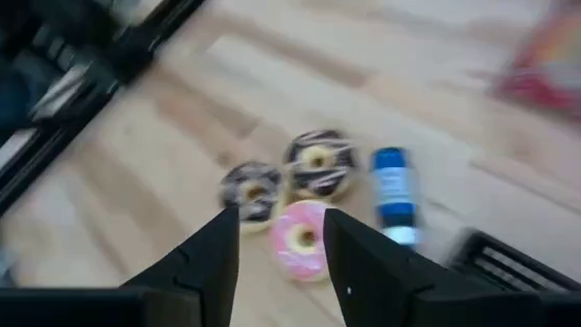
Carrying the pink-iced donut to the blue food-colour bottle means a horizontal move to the right in the frame.
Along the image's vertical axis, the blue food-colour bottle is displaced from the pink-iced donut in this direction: up.
